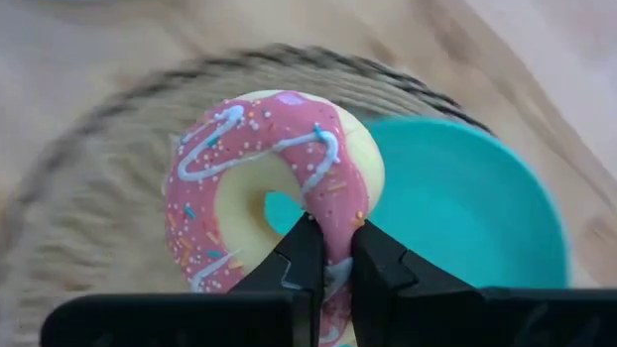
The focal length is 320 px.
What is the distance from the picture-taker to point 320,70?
0.185 metres

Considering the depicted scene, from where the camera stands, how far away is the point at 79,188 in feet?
0.589

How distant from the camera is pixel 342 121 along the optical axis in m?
0.092

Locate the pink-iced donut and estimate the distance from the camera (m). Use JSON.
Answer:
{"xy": [278, 173], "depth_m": 0.094}

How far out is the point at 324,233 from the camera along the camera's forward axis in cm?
8.6

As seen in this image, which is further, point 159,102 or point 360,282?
point 159,102

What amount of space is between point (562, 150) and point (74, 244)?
307 mm

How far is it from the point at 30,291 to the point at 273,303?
22.4cm

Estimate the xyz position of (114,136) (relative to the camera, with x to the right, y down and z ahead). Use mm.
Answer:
(-109, -21, 178)

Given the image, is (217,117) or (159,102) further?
(159,102)

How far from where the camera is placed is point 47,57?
175mm

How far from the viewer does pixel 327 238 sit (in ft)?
0.281

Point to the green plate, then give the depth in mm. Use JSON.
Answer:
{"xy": [466, 202], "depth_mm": 201}

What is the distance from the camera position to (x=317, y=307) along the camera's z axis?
67mm

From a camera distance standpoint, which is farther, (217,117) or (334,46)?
(334,46)

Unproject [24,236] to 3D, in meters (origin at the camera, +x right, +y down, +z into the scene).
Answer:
(-0.162, 0.036, 0.180)

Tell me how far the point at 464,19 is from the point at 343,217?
0.174 metres

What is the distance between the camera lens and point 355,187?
87 millimetres

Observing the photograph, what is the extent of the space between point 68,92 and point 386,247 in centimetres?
19.3
